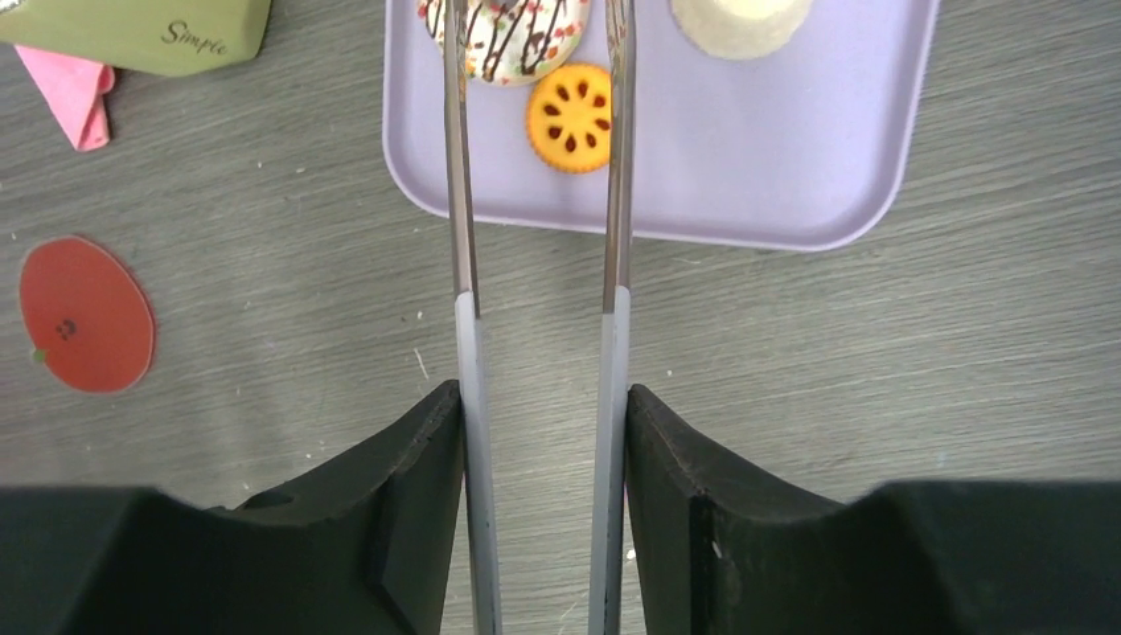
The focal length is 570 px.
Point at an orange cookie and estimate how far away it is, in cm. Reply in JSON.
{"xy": [571, 121], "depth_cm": 24.6}
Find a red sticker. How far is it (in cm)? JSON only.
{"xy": [83, 315], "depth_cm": 30.9}
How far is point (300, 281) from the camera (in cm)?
28.9
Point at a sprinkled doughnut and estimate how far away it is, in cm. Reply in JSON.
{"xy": [510, 39], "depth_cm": 22.7}
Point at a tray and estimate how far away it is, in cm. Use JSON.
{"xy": [793, 173], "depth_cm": 24.5}
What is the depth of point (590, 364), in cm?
27.7
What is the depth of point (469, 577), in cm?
31.7
